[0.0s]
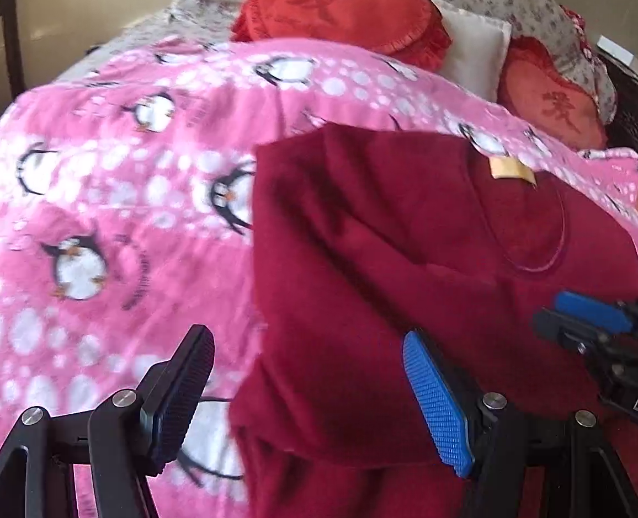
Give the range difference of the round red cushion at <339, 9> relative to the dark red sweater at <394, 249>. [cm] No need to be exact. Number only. 32
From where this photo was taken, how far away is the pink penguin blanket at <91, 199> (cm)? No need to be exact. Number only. 19
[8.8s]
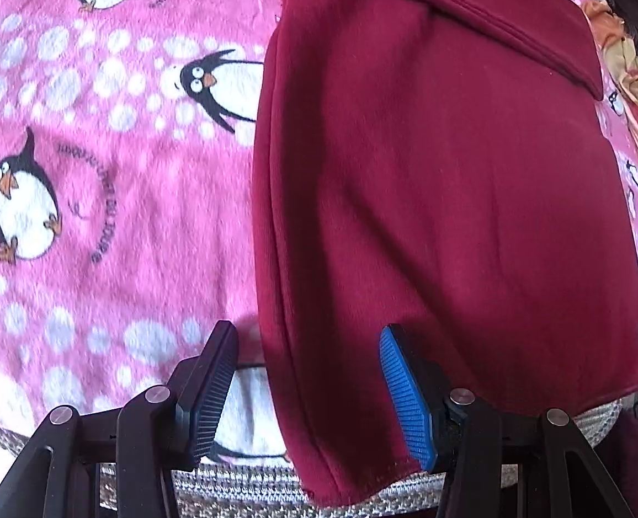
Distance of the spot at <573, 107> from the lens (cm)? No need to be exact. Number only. 24
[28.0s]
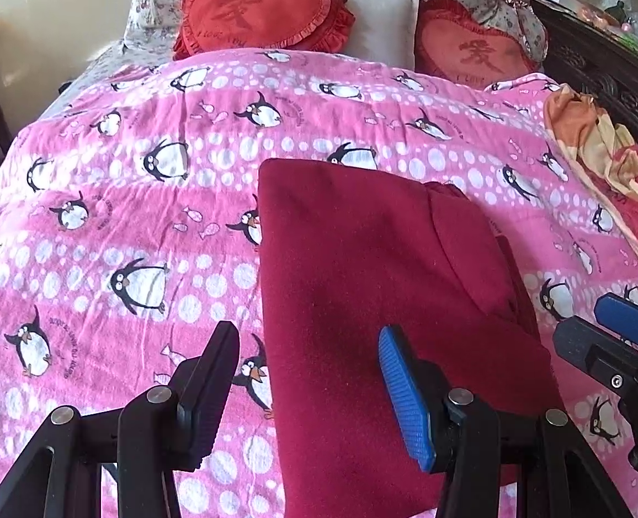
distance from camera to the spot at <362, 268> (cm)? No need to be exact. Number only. 21
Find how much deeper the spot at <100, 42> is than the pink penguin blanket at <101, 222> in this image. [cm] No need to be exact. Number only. 66
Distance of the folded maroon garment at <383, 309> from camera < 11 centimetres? No.
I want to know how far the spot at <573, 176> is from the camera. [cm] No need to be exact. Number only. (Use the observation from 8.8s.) 21
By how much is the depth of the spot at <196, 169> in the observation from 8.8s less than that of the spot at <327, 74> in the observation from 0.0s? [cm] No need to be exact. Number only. 13
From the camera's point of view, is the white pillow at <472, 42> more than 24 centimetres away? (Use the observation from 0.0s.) Yes.
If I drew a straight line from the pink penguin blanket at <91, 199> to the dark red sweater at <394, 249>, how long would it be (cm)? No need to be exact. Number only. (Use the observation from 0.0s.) 19
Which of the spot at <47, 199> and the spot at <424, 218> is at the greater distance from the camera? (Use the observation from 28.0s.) spot at <47, 199>
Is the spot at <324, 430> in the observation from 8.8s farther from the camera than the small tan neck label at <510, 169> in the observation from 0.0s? No.
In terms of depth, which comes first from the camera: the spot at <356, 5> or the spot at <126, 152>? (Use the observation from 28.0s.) spot at <126, 152>
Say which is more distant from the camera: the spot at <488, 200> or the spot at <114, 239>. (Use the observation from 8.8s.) spot at <488, 200>
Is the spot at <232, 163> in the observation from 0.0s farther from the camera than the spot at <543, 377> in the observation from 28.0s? Yes.
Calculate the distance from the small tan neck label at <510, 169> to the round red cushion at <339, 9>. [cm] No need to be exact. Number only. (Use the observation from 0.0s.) 48
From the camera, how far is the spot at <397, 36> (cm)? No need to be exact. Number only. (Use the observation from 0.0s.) 51
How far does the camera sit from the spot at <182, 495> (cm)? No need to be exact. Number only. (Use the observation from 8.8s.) 11
